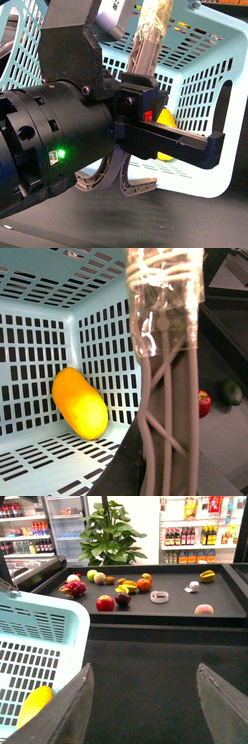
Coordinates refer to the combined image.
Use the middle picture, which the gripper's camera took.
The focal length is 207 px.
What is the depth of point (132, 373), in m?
0.270
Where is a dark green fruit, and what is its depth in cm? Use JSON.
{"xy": [231, 393], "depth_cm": 68.3}
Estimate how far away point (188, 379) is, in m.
0.065
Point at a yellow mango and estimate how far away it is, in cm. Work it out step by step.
Position in the image: (79, 403)
Edge pixels: (56, 374), (103, 432)
Size in pixels = √((103 − 56)² + (432 − 374)²) = 75 px
True size ≈ 11.0 cm
Distance = focal length × true size ÷ size in pixels = 207 × 11.0 ÷ 75 = 30.4 cm
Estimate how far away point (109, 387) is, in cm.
30.3
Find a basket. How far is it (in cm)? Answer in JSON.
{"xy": [19, 351], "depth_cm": 28.7}
